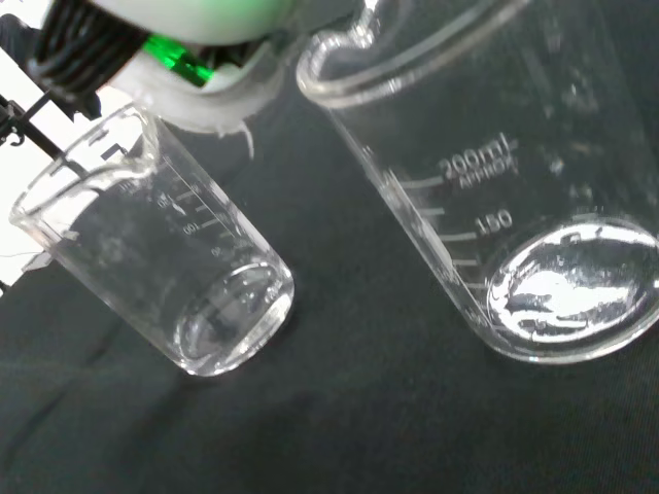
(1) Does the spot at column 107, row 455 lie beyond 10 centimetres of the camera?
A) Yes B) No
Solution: A) Yes
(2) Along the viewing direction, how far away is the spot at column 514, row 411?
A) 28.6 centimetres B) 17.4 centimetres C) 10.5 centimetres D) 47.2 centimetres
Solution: B) 17.4 centimetres
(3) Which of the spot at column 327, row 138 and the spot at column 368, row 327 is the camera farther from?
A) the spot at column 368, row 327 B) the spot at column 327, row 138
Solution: B) the spot at column 327, row 138
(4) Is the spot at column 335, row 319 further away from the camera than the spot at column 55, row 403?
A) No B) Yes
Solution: A) No
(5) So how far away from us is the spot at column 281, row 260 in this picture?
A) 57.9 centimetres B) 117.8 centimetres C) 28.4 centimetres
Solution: C) 28.4 centimetres
